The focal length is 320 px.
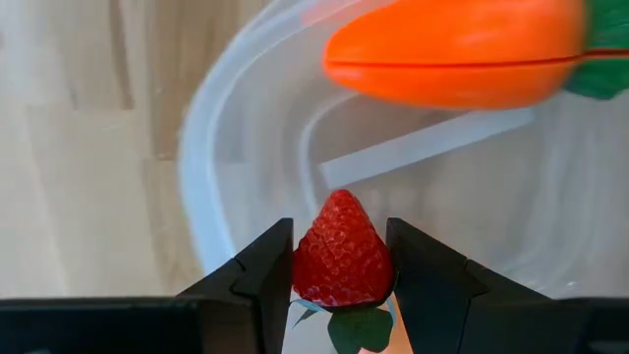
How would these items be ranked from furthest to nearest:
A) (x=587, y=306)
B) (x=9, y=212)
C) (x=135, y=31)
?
1. (x=9, y=212)
2. (x=135, y=31)
3. (x=587, y=306)

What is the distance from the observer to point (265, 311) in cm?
6.3

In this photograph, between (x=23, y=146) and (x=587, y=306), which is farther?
(x=23, y=146)

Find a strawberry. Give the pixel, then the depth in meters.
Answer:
(342, 258), 0.086 meters

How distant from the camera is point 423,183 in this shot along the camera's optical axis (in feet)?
0.446

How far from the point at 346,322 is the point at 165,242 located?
0.098m

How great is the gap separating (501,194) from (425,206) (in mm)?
33

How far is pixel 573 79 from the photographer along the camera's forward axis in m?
0.090

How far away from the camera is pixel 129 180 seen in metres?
0.136

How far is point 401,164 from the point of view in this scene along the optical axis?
13.3 centimetres

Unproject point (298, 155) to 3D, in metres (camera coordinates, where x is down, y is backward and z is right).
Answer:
(-0.010, -0.132, -0.008)

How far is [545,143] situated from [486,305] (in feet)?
0.343

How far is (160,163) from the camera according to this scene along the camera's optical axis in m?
0.133

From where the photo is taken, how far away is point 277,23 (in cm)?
11.5

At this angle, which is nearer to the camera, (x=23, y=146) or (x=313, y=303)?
(x=313, y=303)

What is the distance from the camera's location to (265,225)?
144 millimetres

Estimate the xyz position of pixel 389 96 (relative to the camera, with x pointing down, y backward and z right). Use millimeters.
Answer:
(-25, -95, 22)

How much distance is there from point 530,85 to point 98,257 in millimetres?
186

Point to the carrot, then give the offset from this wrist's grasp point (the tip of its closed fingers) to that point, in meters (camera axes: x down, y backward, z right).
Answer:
[457,51], offset (-0.053, 0.025, 0.027)
